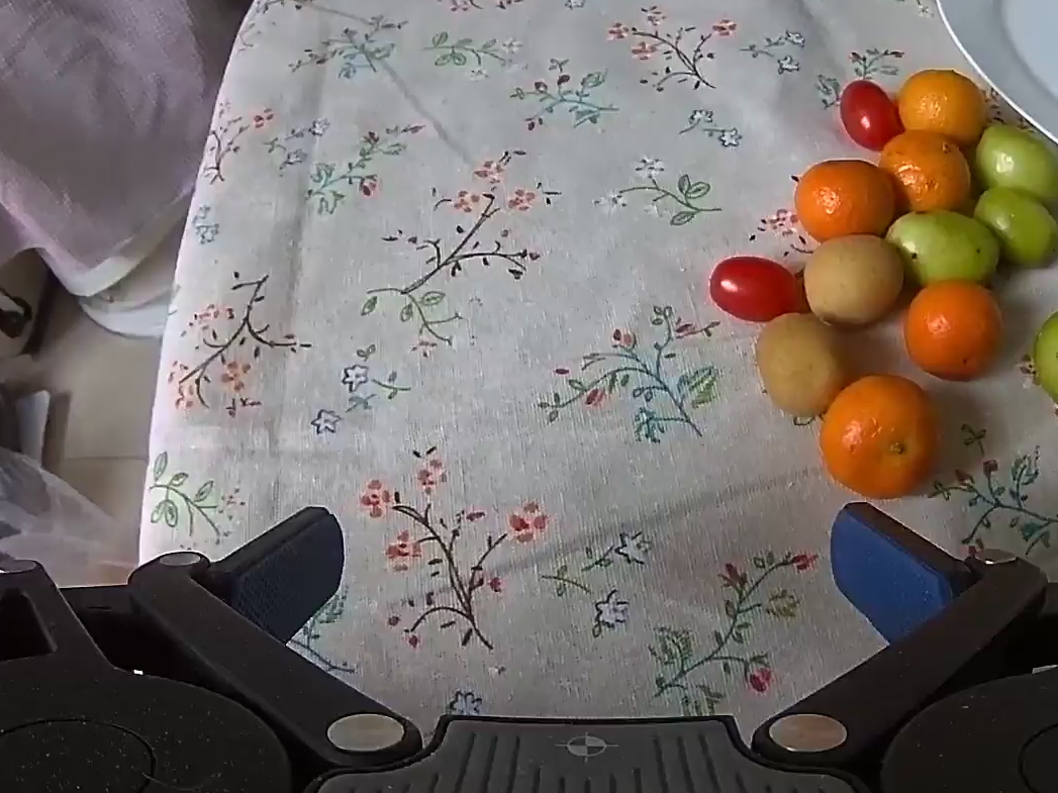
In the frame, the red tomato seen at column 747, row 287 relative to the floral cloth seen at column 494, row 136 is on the right.
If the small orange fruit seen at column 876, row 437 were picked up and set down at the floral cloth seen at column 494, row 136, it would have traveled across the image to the left.
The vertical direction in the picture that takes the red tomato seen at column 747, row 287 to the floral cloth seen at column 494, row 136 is up.
